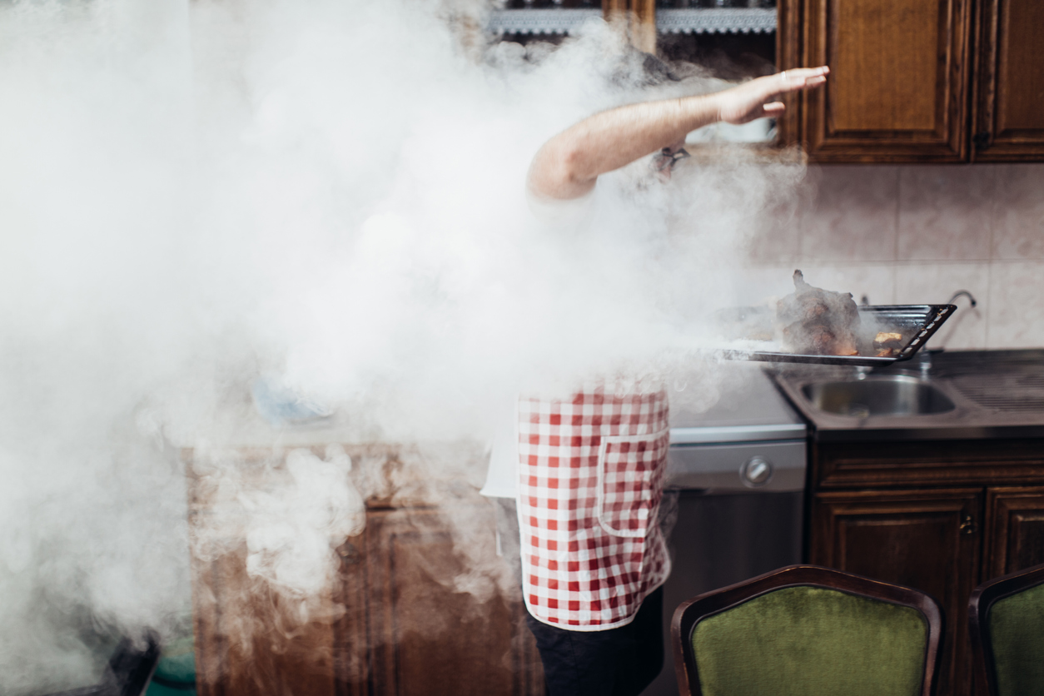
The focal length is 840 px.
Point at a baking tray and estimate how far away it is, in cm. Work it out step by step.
Position in the image: (870, 325)
Edges: (723, 357), (956, 309)
Span in the image = sqrt((956 - 723)**2 + (357 - 309)**2) = 238 px
True span ~ 37.5 cm
Depth = focal length * true span / span in the image = 840 * 37.5 / 238 = 132.4 cm
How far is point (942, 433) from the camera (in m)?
1.72
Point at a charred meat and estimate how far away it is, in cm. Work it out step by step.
Position in the image: (817, 320)
Edges: (779, 301), (855, 338)
Span in the image = sqrt((855 - 779)**2 + (338 - 301)**2) = 85 px
True span ~ 12.6 cm
Depth = focal length * true span / span in the image = 840 * 12.6 / 85 = 124.5 cm
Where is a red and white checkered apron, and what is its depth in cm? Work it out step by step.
Position in the image: (591, 506)
Edges: (584, 629), (597, 390)
Span in the image = sqrt((597 - 584)**2 + (629 - 390)**2) = 239 px
True span ~ 36.0 cm
Depth = focal length * true span / span in the image = 840 * 36.0 / 239 = 126.5 cm
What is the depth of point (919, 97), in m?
1.94
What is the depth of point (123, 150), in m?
1.42
